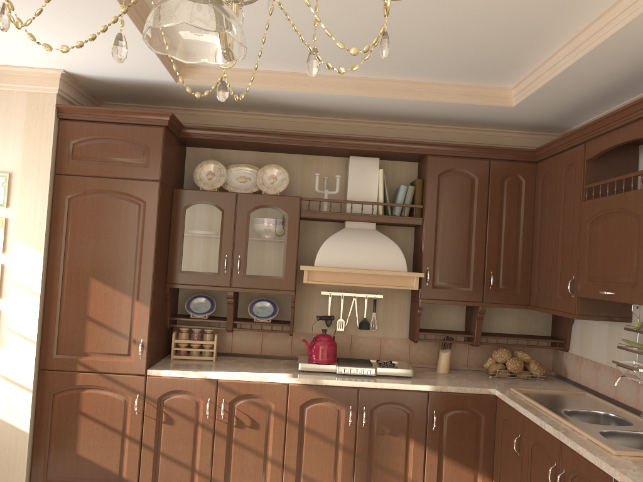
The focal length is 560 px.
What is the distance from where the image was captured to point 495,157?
140 inches

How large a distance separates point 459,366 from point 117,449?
7.30 ft

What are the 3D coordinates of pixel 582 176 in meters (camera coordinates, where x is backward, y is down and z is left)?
(-2.98, -0.35, -1.40)

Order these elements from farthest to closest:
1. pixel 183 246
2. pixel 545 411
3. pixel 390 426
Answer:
1. pixel 183 246
2. pixel 390 426
3. pixel 545 411

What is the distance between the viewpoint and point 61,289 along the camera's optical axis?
318cm

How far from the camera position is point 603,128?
2.78 metres

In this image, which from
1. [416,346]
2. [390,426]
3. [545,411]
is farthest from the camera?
[416,346]

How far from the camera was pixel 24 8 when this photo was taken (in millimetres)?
2348

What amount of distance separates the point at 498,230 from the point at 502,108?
76 cm

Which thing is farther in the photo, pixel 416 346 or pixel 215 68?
pixel 416 346

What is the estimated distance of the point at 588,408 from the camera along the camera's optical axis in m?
2.87

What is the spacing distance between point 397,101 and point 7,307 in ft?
8.32

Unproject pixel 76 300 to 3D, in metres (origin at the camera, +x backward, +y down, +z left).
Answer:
(-3.17, 0.34, 1.39)

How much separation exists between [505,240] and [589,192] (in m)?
0.69

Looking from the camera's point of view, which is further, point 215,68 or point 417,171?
point 417,171

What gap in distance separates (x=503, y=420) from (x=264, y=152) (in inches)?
89.0

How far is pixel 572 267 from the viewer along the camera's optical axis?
301 centimetres

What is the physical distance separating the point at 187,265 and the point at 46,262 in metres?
0.79

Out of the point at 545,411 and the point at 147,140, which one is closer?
the point at 545,411

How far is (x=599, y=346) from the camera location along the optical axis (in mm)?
3269

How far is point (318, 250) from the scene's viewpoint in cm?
382

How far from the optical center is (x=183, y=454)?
3161 mm

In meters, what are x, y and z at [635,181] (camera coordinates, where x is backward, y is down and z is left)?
(-2.99, -0.32, -1.68)
